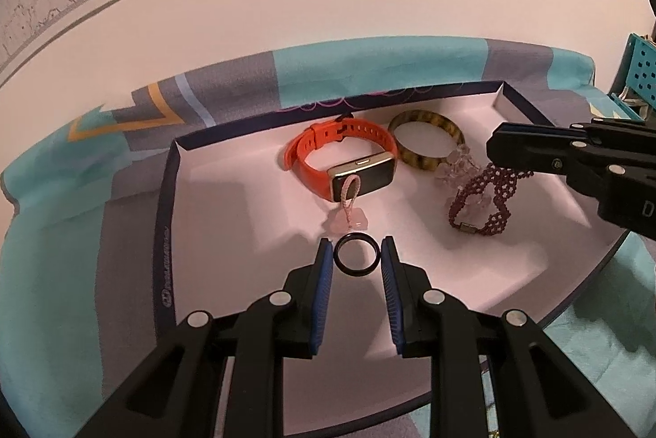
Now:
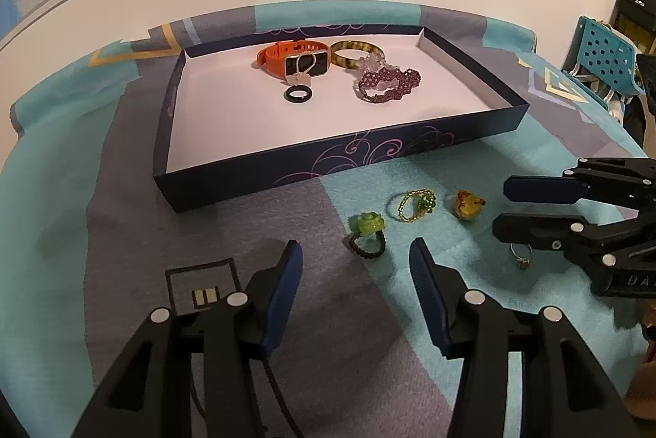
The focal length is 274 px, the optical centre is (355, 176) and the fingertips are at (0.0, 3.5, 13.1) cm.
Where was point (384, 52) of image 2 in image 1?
[459, 125]
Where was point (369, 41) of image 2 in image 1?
[440, 111]
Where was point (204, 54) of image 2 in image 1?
[206, 144]
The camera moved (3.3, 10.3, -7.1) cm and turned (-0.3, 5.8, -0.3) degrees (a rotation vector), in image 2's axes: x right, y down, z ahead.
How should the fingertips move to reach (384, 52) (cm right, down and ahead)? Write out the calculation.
Same point in image 1: (459, 125)
Lens distortion: too large to triangulate
Depth ≈ 30.7 cm
Right of the camera ≈ 3.5 cm
Down from the camera ≈ -15.0 cm
Offset = (right, down, depth) − fingertips = (3.5, -15.0, 30.7) − (0.0, 3.5, 13.1) = (3.5, -18.5, 17.6) cm
Would the fingertips close on that exact spot? no
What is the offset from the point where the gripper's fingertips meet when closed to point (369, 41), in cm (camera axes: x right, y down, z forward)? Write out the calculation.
Same point in image 1: (440, 111)
Lens distortion: too large to triangulate
Depth ≈ 30.7 cm
Right of the camera ≈ 1.7 cm
Down from the camera ≈ -16.4 cm
Offset = (right, down, depth) − fingertips = (1.7, -16.4, 30.7) − (0.0, 3.5, 13.1) = (1.7, -19.9, 17.6) cm
Would the fingertips close on that exact spot? no
